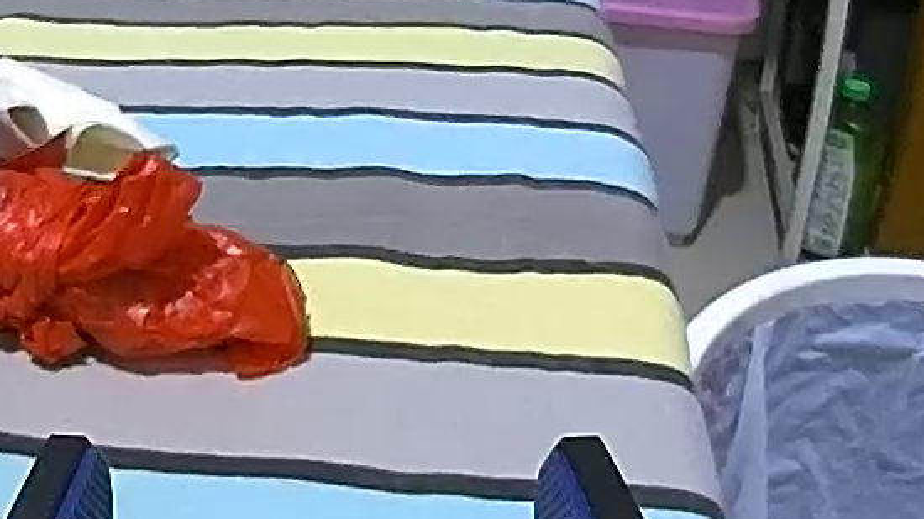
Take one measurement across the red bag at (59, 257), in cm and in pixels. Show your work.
True size ~ 5.5 cm
Edge pixels: (53, 363), (65, 174)
Size in the image = sqrt((65 - 53)**2 + (363 - 174)**2) = 189 px
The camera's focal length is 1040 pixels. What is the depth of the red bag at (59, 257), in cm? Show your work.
Depth = focal length * true size / size in the image = 1040 * 5.5 / 189 = 30.3 cm
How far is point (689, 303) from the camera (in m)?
1.153
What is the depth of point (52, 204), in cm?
29.1
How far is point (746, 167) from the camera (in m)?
1.407
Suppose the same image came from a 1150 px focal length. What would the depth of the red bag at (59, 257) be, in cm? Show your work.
Depth = focal length * true size / size in the image = 1150 * 5.5 / 189 = 33.5 cm
